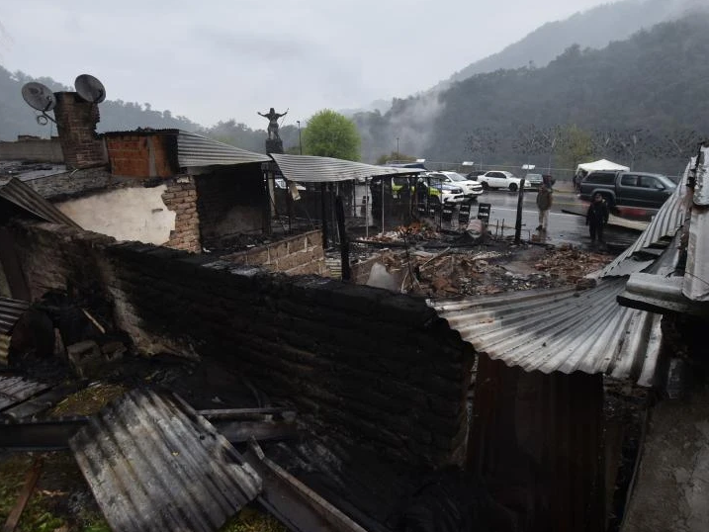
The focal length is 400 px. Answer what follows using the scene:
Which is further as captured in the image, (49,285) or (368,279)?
(368,279)

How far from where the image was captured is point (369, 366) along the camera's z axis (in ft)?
8.82

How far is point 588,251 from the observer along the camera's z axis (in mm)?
12158

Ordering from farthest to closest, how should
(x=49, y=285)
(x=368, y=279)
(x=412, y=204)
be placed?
(x=412, y=204)
(x=368, y=279)
(x=49, y=285)

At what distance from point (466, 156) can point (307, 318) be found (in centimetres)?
7559

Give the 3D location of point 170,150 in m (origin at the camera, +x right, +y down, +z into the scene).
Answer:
(-3.52, -2.23, 7.74)

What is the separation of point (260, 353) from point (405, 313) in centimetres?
145

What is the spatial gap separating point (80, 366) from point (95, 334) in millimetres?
488

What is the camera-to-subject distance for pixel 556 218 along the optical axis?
18.5m

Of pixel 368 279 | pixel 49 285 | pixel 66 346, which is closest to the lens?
pixel 66 346

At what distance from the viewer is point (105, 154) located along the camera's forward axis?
821cm

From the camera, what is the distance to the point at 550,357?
2042 millimetres

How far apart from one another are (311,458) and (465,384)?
1223 mm

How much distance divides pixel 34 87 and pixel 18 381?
9.89 meters

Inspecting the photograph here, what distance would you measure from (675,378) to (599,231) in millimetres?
13195

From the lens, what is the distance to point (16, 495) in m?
2.50

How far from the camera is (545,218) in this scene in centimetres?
1570

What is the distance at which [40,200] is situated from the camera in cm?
609

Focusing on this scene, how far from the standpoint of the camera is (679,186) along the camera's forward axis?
6074mm

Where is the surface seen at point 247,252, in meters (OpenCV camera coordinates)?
(-2.06, -0.27, 7.85)

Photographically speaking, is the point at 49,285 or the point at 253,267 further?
the point at 49,285

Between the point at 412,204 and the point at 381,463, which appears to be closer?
the point at 381,463

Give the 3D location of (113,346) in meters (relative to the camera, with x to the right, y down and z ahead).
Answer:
(-2.53, 0.84, 4.32)
